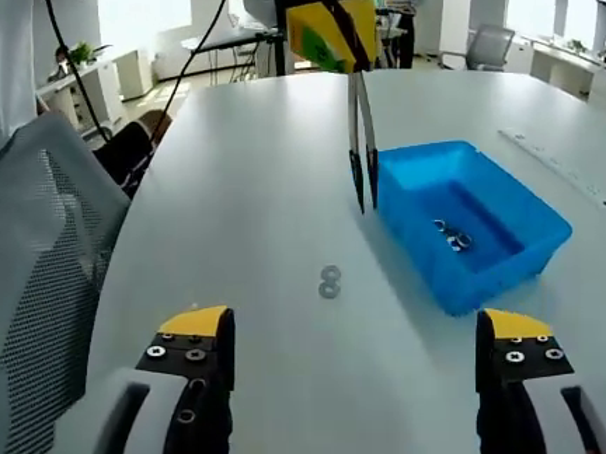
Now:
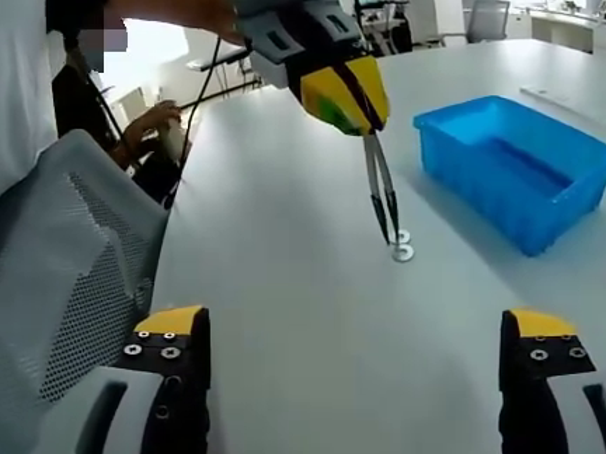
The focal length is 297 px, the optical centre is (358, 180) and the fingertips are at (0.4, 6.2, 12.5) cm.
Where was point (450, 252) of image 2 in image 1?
[375, 297]
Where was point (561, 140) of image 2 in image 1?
[518, 202]
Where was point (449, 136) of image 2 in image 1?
[398, 182]
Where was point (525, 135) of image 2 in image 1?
[484, 187]
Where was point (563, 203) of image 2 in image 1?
[497, 271]
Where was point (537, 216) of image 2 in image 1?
[466, 279]
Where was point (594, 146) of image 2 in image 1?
[548, 216]
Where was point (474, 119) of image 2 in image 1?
[435, 163]
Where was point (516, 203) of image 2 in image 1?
[447, 263]
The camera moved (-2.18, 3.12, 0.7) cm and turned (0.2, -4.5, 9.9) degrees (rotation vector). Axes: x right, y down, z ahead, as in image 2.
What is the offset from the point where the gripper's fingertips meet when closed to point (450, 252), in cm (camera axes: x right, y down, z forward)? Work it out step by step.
Same point in image 1: (375, 297)
Lens distortion: small
Without the rotation = (375, 297) rotated by (-0.2, 4.5, -9.9) degrees = (419, 293)
Shift in y = 293 - 252 = 41 px
Pixels from centre = 293 - 180 = 113 px
Depth = (focal length · move down - pixels from centre · move ahead) / shift = (297 · 3.12 - 113 · 0.7) / 41 = (926.64 - 79.1) / 41 = 847.54 / 41 = 20.7 cm
Right of the camera ≈ 6.8 cm
Down from the camera ≈ 5.3 cm
From the fingertips = (right, down, depth) - fingertips = (6.8, 5.3, 20.7) - (0.4, 6.2, 12.5) = (6.4, -0.9, 8.2) cm
If I closed now, would that point be between the fingertips? no
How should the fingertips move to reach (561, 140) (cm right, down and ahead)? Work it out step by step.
Same point in image 1: (518, 202)
Lens distortion: too large to triangulate
Depth by eye ≈ 23.4 cm
Right of the camera ≈ 19.5 cm
Down from the camera ≈ -3.8 cm
From the fingertips = (right, down, depth) - fingertips = (19.5, -3.8, 23.4) - (0.4, 6.2, 12.5) = (19.1, -10.0, 10.9) cm
If I closed now, would that point be between the fingertips? no
